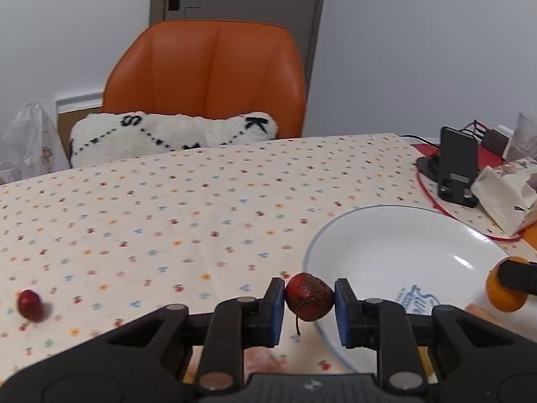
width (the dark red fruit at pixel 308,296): 2.3 cm.
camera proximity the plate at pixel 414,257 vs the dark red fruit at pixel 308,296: The dark red fruit.
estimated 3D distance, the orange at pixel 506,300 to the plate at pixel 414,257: 10.9 cm.
